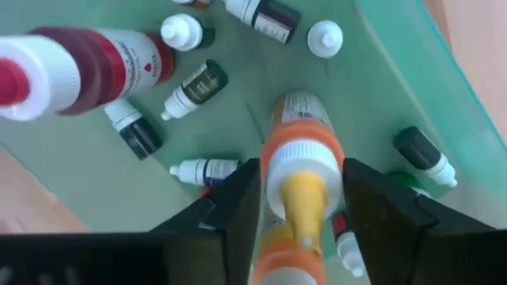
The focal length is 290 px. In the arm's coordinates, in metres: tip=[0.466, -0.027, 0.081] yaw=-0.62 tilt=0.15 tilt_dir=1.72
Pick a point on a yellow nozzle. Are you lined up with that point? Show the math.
Yellow nozzle: pixel (299, 175)
Going straight down, the gripper lands at: (308, 174)
Error right in the picture ≈ -0.003 m
Error up in the picture ≈ 0.005 m
Picture right, in the arm's axes = (cos(yaw), sin(yaw)) = (cos(-0.62), sin(-0.62)) = (0.814, -0.581)
Picture up, in the arm's axes = (-sin(yaw), cos(yaw)) = (0.581, 0.814)
Move = error right × picture right + error up × picture up = -0.003 × (0.814, -0.581) + 0.005 × (0.581, 0.814) = (0.000, 0.006) m
New position = tip + move = (0.466, -0.027) + (0.000, 0.006) = (0.466, -0.021) m
Distance to move = √(0.000² + 0.006²) = 0.006 m
Lined up (within 0.02 m)? 0.006 < 0.02, so yes
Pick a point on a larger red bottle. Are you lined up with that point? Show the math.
Larger red bottle: pixel (97, 61)
Going straight down, the gripper lands at: (308, 174)
Error right in the picture ≈ -0.085 m
Error up in the picture ≈ 0.041 m
Picture right, in the arm's axes = (cos(yaw), sin(yaw)) = (cos(-0.62), sin(-0.62)) = (0.814, -0.581)
Picture up, in the arm's axes = (-sin(yaw), cos(yaw)) = (0.581, 0.814)
Move = error right × picture right + error up × picture up = -0.085 × (0.814, -0.581) + 0.041 × (0.581, 0.814) = (-0.045, 0.083) m
New position = tip + move = (0.466, -0.027) + (-0.045, 0.083) = (0.421, 0.056) m
Distance to move = √((-0.045)² + 0.083²) = 0.094 m
Lined up (within 0.02 m)? 0.094 ≥ 0.02, so no
